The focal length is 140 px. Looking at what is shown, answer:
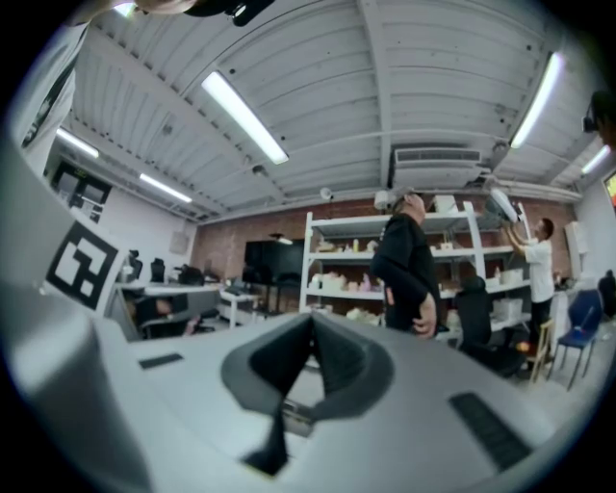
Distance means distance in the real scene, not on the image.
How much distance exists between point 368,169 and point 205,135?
2418 mm

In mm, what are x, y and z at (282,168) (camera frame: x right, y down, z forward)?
(-475, -1260, 2255)

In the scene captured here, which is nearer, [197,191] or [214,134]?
[214,134]

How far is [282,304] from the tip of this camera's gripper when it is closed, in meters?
2.578

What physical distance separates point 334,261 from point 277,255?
85.1 cm

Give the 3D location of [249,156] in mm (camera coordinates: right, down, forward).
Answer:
(-962, -1366, 1992)

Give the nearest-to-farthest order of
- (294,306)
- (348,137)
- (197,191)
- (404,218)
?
(404,218)
(348,137)
(294,306)
(197,191)

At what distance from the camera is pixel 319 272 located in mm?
2184

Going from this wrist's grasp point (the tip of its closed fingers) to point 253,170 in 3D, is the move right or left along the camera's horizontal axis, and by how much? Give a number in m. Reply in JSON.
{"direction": "left", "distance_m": 0.761}

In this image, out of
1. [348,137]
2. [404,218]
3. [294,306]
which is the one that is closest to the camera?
[404,218]

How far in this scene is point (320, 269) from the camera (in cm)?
219.9

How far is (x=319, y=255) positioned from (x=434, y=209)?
1559mm

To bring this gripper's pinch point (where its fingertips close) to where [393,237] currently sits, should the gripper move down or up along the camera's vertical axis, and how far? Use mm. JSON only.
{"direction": "up", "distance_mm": 77}

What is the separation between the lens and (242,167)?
1.981m

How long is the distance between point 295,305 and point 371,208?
2.047 meters

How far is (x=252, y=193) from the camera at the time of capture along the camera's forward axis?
3.056 metres

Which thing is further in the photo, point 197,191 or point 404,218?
point 197,191

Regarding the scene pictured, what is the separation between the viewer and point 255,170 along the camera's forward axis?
175.5 cm

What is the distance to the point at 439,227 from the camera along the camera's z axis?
1.543m

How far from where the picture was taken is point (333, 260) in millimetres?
2003

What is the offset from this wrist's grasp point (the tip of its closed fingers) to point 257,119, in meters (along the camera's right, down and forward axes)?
(-0.496, -1.216, 0.974)

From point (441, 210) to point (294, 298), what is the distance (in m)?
2.451

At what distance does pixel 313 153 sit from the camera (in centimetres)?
192.7

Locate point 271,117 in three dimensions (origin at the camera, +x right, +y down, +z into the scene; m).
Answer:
(-0.458, -1.476, 1.368)

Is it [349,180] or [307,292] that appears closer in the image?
[307,292]

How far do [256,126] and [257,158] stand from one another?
0.987 m

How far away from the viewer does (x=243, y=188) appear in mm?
2858
